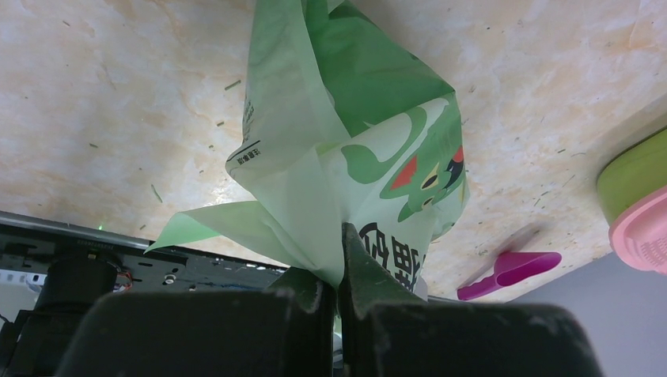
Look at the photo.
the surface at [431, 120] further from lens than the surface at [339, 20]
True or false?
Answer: False.
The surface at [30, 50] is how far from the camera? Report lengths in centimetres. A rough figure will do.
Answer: 22 centimeters.
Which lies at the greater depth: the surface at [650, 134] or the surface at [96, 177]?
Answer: The surface at [650, 134].
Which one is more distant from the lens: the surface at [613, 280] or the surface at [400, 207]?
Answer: The surface at [613, 280].
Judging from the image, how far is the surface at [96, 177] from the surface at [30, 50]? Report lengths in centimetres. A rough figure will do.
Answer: 12 centimeters.
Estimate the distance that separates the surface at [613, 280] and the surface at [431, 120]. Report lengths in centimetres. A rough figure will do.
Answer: 83 centimeters.
